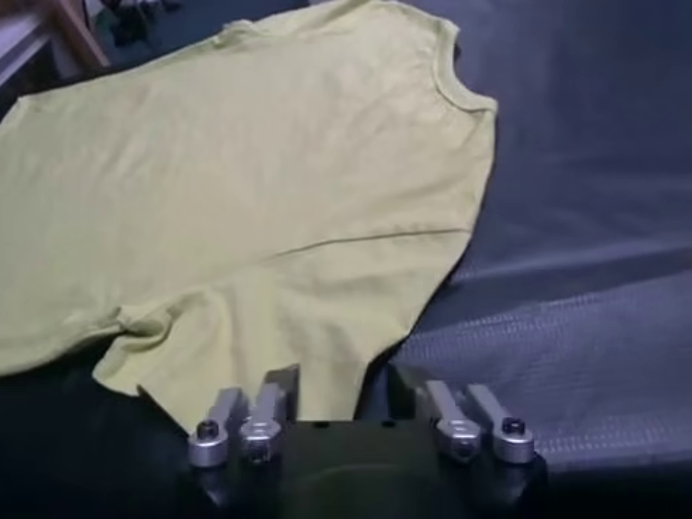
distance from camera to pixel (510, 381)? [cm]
21.9 centimeters
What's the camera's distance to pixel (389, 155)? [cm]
35.3 centimeters
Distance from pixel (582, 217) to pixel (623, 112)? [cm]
10.6 centimeters
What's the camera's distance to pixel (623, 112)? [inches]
12.8 inches
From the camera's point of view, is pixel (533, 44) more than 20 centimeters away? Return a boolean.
true
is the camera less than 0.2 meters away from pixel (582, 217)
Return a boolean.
false
